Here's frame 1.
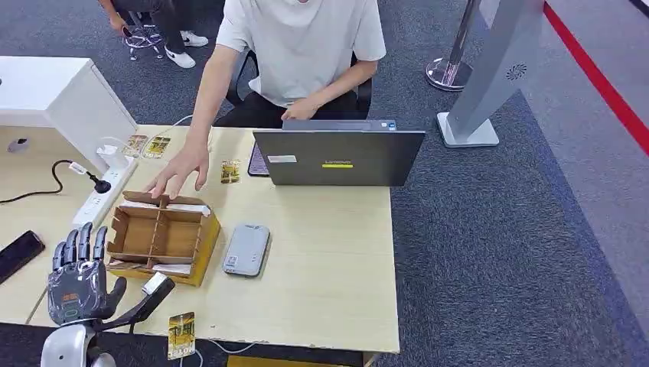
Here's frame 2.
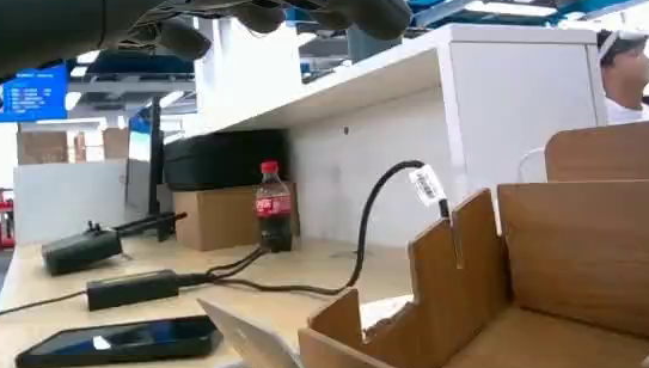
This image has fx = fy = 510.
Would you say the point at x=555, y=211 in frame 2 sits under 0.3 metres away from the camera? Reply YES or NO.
YES
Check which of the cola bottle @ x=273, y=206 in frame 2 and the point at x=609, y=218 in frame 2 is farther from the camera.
cola bottle @ x=273, y=206 in frame 2
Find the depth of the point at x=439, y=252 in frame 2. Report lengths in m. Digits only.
0.21
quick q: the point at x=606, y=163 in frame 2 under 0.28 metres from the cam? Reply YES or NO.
YES
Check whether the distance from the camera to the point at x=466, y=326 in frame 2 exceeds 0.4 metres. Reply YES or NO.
NO
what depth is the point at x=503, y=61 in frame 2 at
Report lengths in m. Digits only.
0.47
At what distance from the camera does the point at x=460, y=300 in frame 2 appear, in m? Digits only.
0.21
